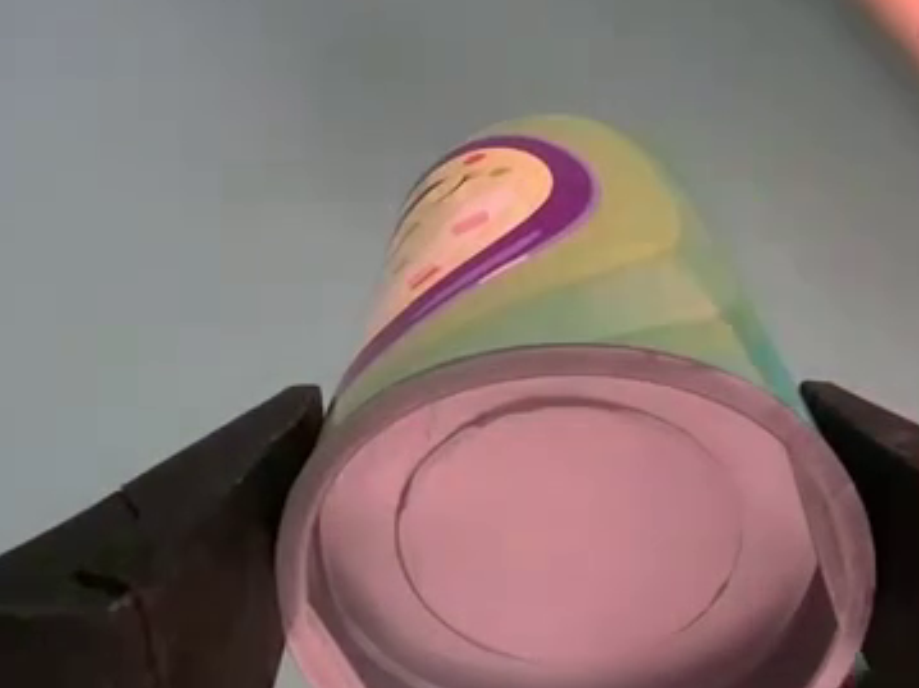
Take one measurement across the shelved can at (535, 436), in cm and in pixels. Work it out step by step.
True size ~ 4.7 cm
Opposite edges: (323, 436), (817, 436)
Size in the image = 817 - 323 = 494 px
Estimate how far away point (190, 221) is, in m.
0.261
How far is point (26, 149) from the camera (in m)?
0.255
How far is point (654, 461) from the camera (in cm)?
8.5
